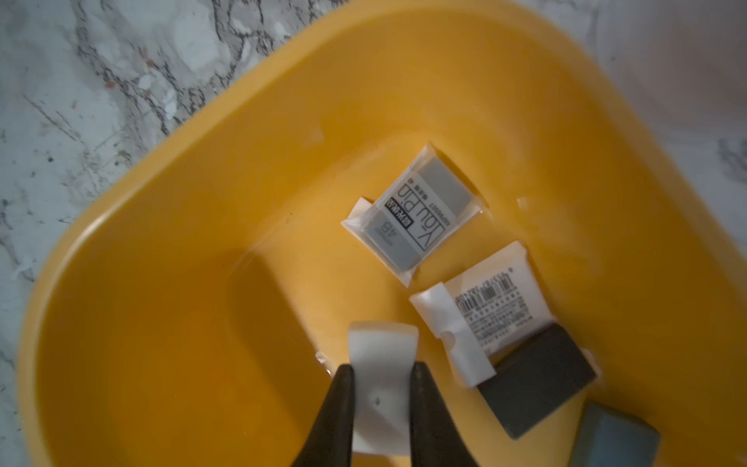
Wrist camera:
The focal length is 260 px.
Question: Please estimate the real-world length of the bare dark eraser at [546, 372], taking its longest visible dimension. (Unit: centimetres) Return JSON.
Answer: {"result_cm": 4.5}

